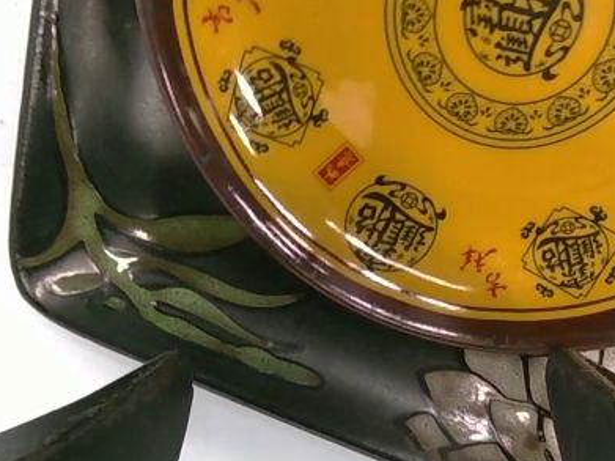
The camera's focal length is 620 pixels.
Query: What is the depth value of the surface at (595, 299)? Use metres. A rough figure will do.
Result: 0.14 m
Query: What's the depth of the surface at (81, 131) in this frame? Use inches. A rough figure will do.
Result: 6 in
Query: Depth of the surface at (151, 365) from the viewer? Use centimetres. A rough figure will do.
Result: 14 cm
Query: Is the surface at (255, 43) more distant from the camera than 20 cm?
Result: No
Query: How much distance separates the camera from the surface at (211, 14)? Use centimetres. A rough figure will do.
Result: 14 cm
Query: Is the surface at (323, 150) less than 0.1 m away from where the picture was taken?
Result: No
